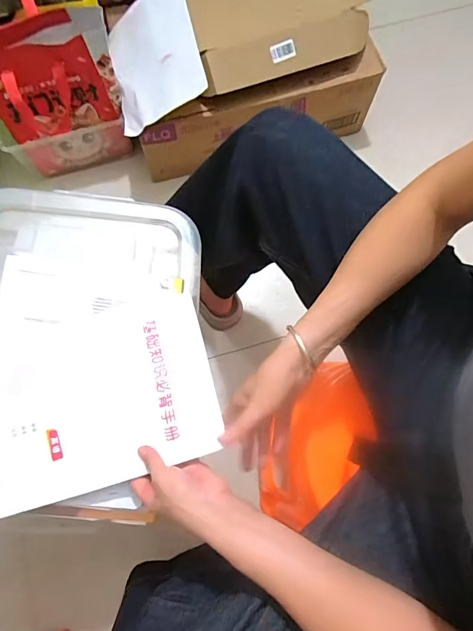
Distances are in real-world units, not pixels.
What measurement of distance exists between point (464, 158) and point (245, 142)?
0.246 m

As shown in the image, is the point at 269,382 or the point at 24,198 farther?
the point at 24,198

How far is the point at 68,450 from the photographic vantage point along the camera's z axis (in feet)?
1.464

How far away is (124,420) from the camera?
461 millimetres

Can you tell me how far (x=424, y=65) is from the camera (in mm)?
1291

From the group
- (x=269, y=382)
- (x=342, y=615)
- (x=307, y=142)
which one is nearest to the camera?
(x=342, y=615)

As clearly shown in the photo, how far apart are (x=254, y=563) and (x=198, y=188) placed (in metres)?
0.516

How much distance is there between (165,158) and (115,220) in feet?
1.329

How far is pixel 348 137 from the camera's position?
1.026m

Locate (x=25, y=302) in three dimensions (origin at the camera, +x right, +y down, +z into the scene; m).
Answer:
(-0.270, -0.016, 0.491)

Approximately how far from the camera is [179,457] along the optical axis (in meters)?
0.422

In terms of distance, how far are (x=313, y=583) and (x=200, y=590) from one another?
5.53 inches

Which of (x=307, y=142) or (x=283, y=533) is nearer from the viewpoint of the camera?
(x=283, y=533)

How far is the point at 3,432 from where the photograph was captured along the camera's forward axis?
44.0 centimetres

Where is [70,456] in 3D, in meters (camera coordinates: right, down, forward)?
(-0.194, 0.166, 0.444)

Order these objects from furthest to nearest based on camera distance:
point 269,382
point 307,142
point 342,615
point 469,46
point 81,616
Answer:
point 469,46, point 81,616, point 307,142, point 269,382, point 342,615

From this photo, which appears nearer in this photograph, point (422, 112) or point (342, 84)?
point (342, 84)

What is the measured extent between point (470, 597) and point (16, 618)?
76.1 centimetres

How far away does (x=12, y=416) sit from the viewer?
1.460 ft

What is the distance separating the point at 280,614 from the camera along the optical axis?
13.63 inches

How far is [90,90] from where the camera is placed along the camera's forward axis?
82.7 cm

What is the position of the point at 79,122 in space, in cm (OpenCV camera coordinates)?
(-35.5, -43.2, 88.2)

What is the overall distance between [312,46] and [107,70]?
1.396ft
